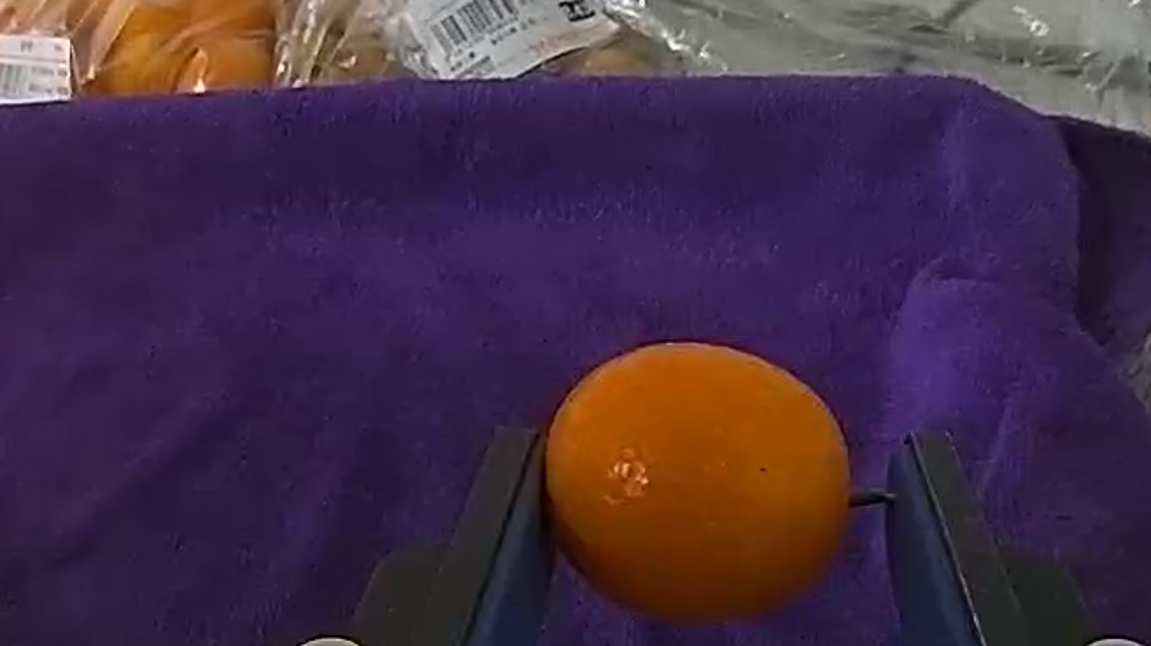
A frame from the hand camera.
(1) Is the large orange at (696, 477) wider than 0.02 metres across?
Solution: yes
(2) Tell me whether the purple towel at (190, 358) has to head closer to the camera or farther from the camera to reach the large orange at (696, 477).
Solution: closer
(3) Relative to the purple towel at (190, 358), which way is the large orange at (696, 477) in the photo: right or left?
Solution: right
